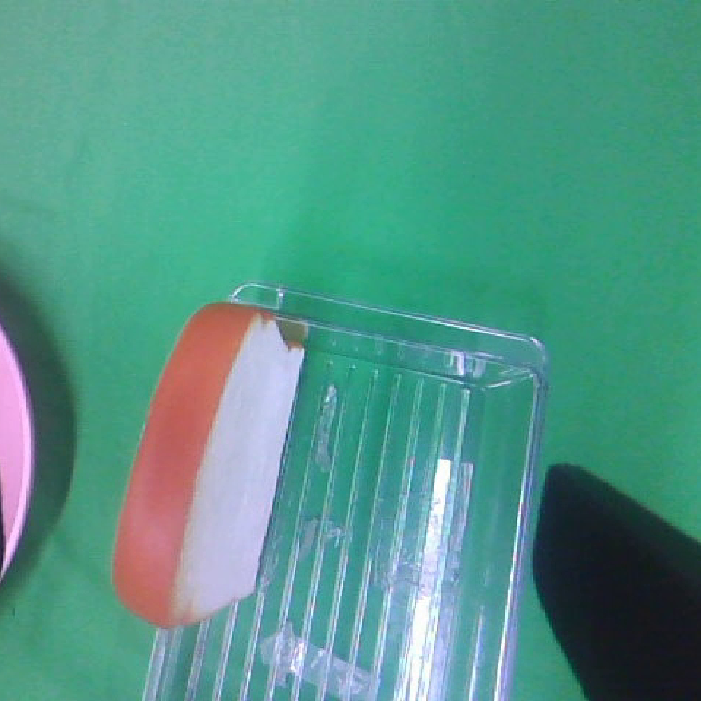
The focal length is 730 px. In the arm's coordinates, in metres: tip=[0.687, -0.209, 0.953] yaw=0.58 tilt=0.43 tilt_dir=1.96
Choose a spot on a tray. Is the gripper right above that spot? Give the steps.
Tray: pixel (387, 595)
Spot straight below the gripper: (239, 445)
Error right in the image ≈ 0.072 m
Error up in the image ≈ -0.077 m
Image right, in the arm's axes = (cos(yaw), sin(yaw)) = (cos(0.58), sin(0.58)) = (0.836, 0.548)
Image up, in the arm's axes = (-sin(yaw), cos(yaw)) = (-0.548, 0.836)
Move = error right * image right + error up * image up = 0.072 * (0.836, 0.548) + (-0.077) * (-0.548, 0.836) = (0.102, -0.025) m
Goal = tip + move = (0.687, -0.209) + (0.102, -0.025) = (0.789, -0.234) m
Length of the move = sqrt(0.102^2 + (-0.025)^2) = 0.105 m
Lined up (within 0.02 m)? 0.105 >= 0.02, so no
